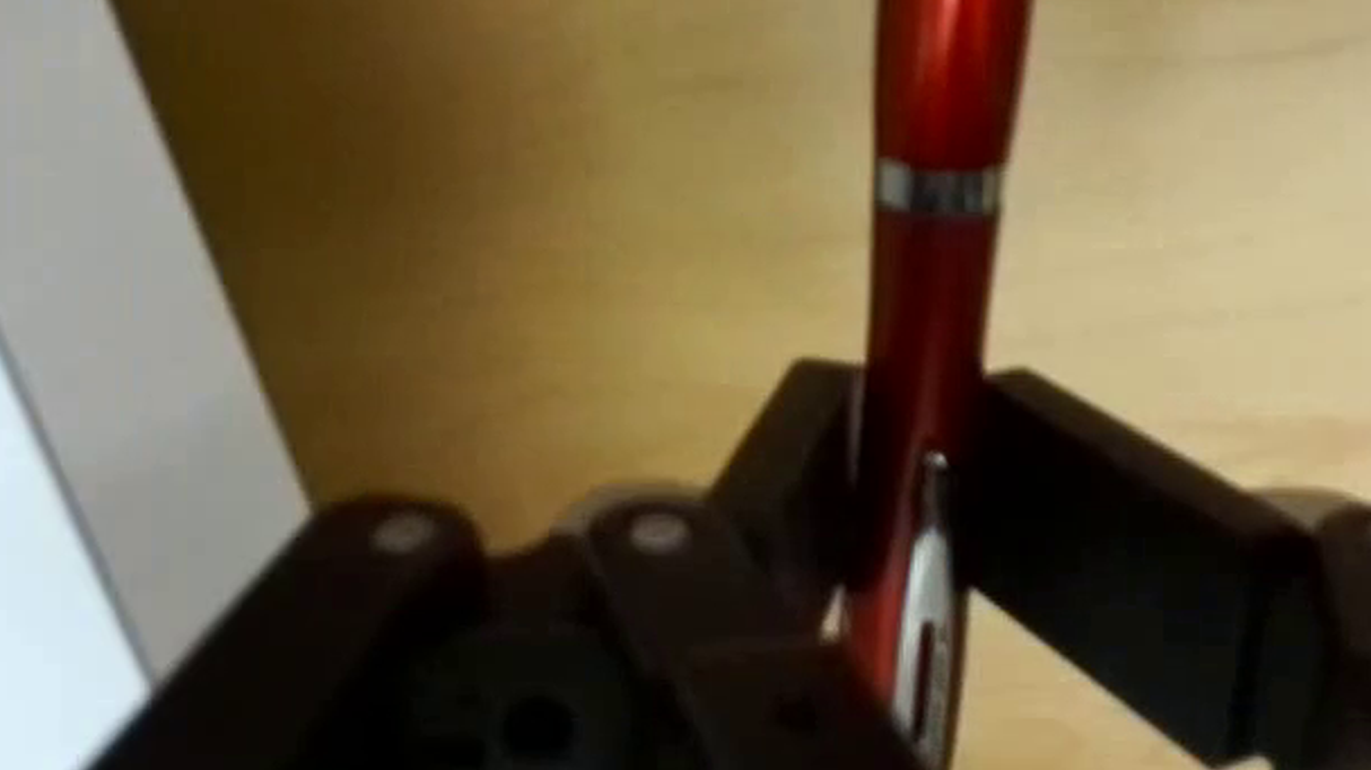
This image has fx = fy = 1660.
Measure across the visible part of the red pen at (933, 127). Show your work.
Physical span ≈ 1.2 cm
Opposite edges: (875, 123), (1010, 134)
Apparent span = sqrt((1010 - 875)^2 + (134 - 123)^2) = 135 px
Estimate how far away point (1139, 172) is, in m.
0.278
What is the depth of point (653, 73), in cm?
30.3
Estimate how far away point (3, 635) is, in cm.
20.5
